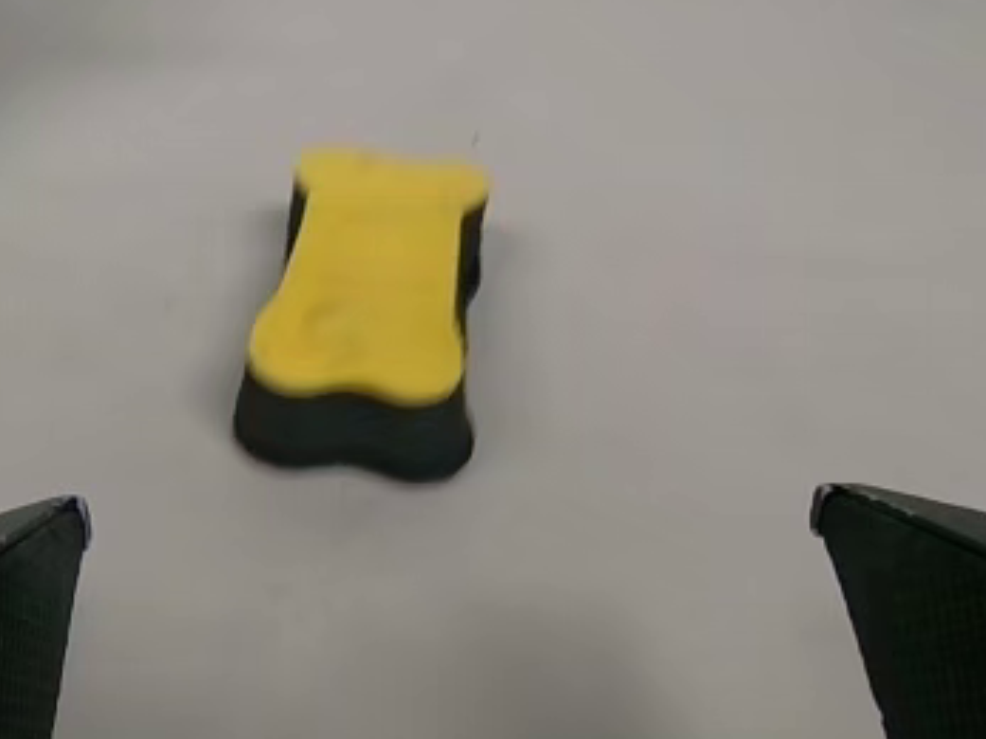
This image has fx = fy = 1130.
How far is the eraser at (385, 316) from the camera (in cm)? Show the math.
Physical span ≈ 3.2 cm
Edge pixels: (264, 302), (467, 326)
Apparent span = √((467 − 264)² + (326 − 302)²) = 204 px
Distance = focal length × physical span ÷ apparent span = 1130 × 3.2 ÷ 204 = 17.7 cm
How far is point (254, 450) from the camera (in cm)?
17.0
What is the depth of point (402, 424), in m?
0.164
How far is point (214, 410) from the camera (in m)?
0.178
